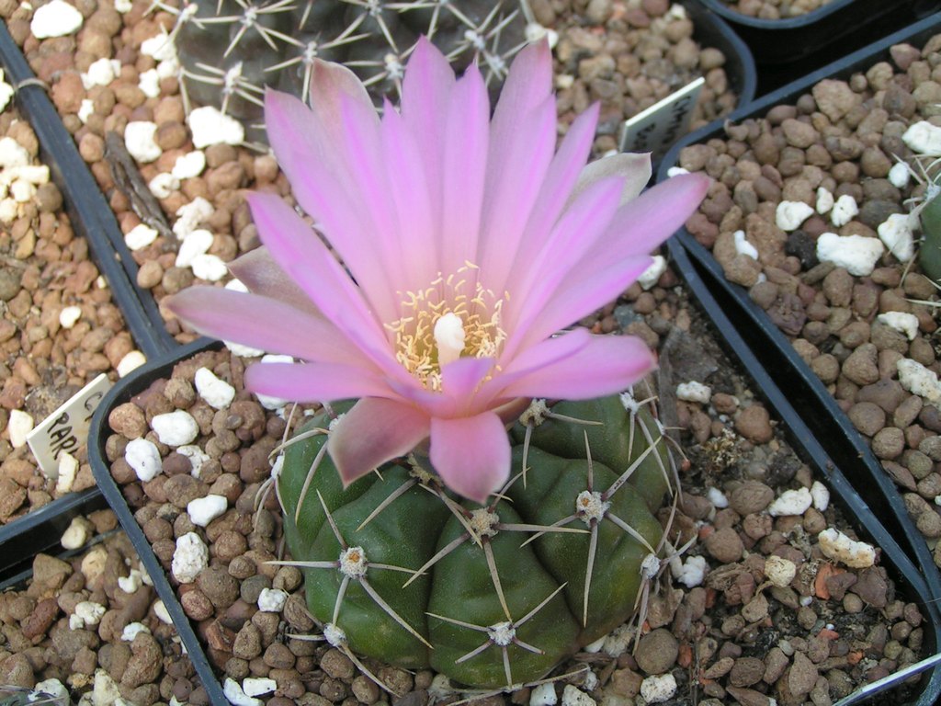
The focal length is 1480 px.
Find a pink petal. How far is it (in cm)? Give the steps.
Pixel: (465, 169)
Edges: (454, 271), (472, 64)
Apparent span = √((472 - 454)² + (271 - 64)²) = 208 px
Actual span ≈ 2.2 cm
Depth = focal length × actual span / apparent span = 1480 × 2.2 / 208 = 15.7 cm
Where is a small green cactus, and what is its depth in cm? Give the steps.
Pixel: (484, 554)
Edges: (307, 580), (660, 506)
Apparent span = √((660 - 307)² + (580 - 506)²) = 361 px
Actual span ≈ 4.3 cm
Depth = focal length × actual span / apparent span = 1480 × 4.3 / 361 = 17.6 cm
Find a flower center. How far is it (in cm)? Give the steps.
Pixel: (447, 324)
Edges: (399, 361), (493, 290)
Apparent span = √((493 - 399)² + (361 - 290)²) = 118 px
Actual span ≈ 1.3 cm
Depth = focal length × actual span / apparent span = 1480 × 1.3 / 118 = 16.3 cm
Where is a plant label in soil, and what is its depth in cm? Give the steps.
Pixel: (67, 427)
Edges: (38, 462), (107, 376)
Apparent span = √((107 - 38)² + (462 - 376)²) = 110 px
Actual span ≈ 1.7 cm
Depth = focal length × actual span / apparent span = 1480 × 1.7 / 110 = 22.9 cm
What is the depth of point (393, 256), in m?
0.163
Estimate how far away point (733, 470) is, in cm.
21.3
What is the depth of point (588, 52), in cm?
26.7
